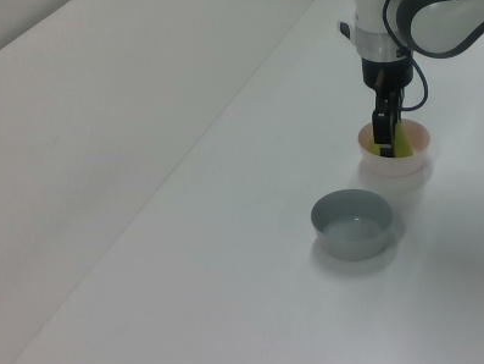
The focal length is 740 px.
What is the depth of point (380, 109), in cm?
107.6
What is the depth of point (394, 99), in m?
1.103
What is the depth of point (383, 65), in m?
1.069
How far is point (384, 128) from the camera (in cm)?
107.9
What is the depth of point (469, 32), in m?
0.884
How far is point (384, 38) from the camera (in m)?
1.009
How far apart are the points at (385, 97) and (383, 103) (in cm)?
1.1
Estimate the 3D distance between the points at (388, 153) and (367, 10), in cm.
23.8
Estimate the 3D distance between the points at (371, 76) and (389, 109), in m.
0.058
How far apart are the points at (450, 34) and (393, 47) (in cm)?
14.4
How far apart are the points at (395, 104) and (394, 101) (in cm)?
0.4
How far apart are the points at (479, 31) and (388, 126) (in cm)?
23.1
